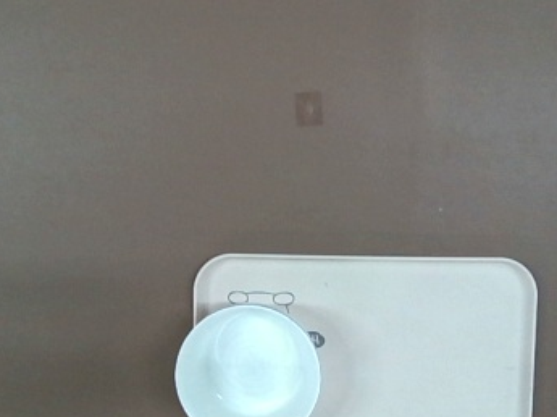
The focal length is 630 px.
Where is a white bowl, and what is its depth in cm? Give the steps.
Pixel: (247, 375)
Opposite edges: (176, 376), (318, 376)
Apparent size = 318 − 176 = 142 px
Physical size ≈ 11.7 cm
Depth = focal length × physical size ÷ apparent size = 630 × 11.7 ÷ 142 = 51.9 cm
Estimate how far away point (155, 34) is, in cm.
54.9
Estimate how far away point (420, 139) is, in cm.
55.5
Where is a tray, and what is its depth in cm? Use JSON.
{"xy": [423, 340], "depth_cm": 56.6}
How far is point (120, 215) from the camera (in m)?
0.561
